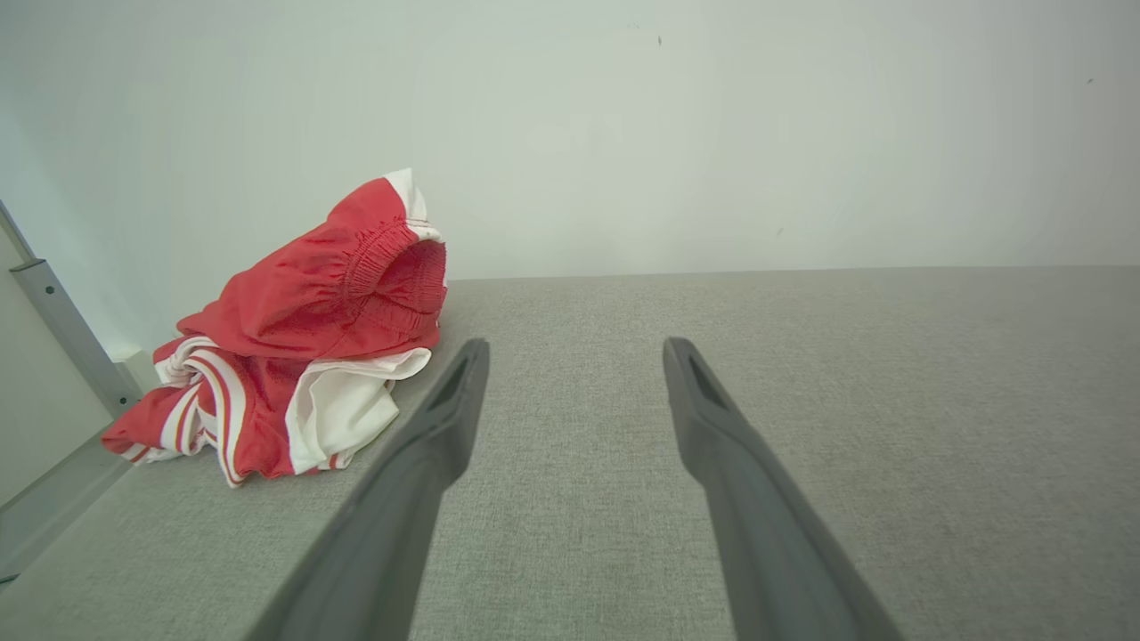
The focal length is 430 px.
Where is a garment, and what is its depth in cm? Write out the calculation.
Pixel: (338, 301)
Opposite edges: (191, 454), (441, 243)
Apparent size = sqrt((441 - 191)^2 + (454 - 243)^2) = 327 px
Physical size ≈ 22.1 cm
Distance = focal length * physical size / apparent size = 430 * 22.1 / 327 = 29.1 cm
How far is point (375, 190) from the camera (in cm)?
26.8
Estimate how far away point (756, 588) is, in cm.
6.2
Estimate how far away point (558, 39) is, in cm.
53.1
